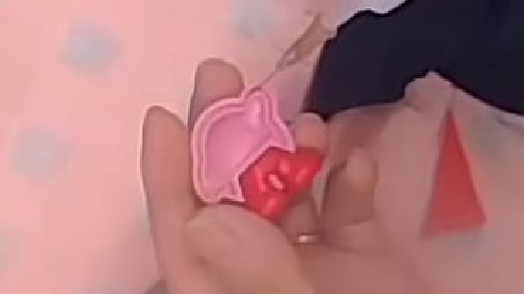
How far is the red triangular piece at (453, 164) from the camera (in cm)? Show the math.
Opposite edges: (451, 108), (428, 237)
Actual size ≈ 4.4 cm
Size in pixels = √((451 - 428)² + (237 - 108)²) = 131 px
Focal length ≈ 1050 px
Depth = focal length · actual size / size in pixels = 1050 · 4.4 / 131 = 35.3 cm
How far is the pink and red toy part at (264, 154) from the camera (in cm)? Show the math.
Opposite edges: (260, 87), (260, 216)
Actual size ≈ 3.5 cm
Size in pixels = 216 - 87 = 129 px
Depth = focal length · actual size / size in pixels = 1050 · 3.5 / 129 = 28.5 cm
